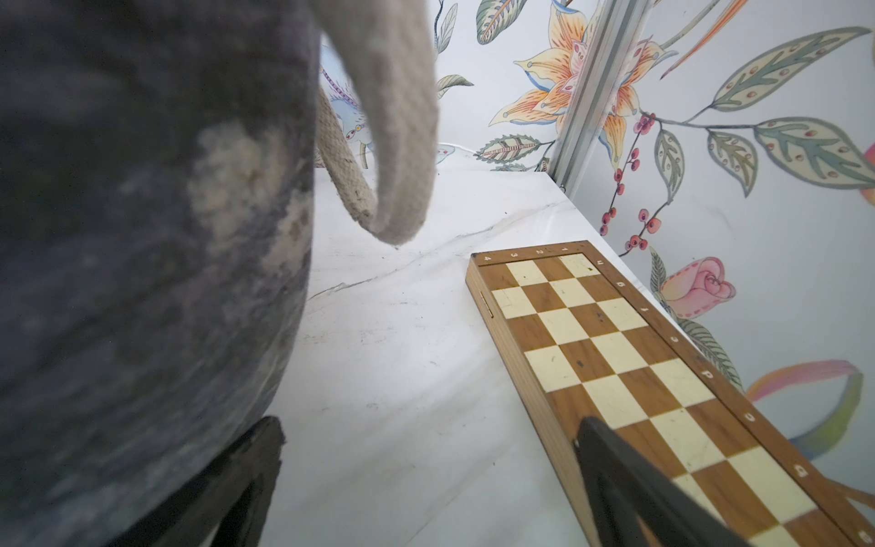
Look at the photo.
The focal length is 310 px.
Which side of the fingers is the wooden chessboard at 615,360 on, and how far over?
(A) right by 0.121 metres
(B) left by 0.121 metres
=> A
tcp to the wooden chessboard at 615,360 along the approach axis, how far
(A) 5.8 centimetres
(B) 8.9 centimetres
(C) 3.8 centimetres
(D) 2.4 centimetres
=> B
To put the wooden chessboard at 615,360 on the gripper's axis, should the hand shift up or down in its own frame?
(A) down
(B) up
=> A
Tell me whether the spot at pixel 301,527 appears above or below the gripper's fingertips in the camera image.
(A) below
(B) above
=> A
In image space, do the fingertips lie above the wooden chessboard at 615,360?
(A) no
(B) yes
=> A
